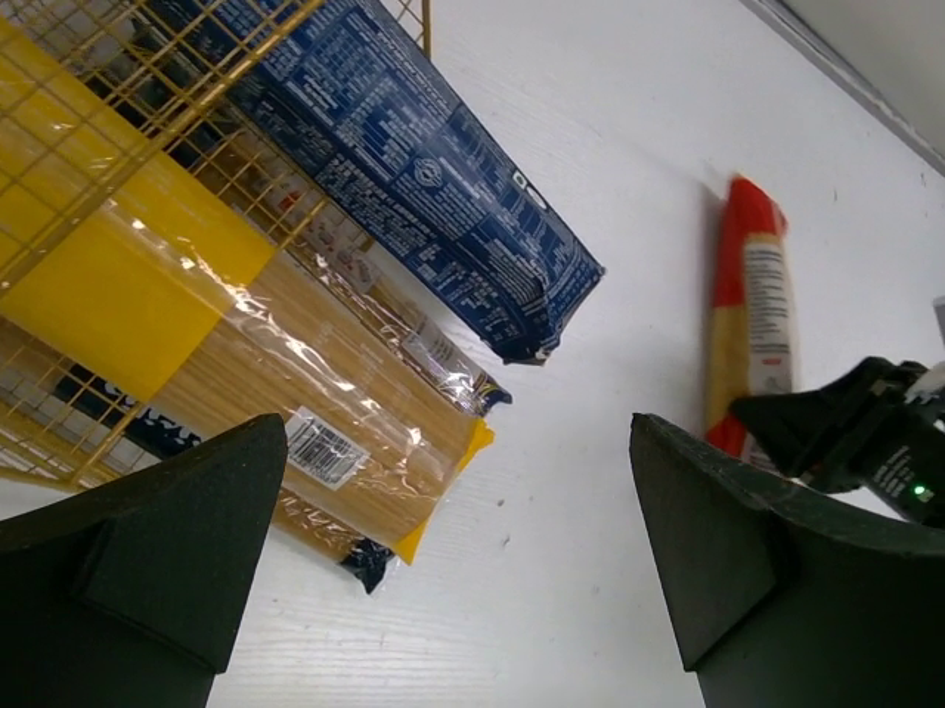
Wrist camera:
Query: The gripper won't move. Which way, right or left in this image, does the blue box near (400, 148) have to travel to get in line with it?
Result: right
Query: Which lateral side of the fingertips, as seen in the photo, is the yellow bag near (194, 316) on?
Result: left
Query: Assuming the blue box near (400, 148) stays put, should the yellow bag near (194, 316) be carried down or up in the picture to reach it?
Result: up
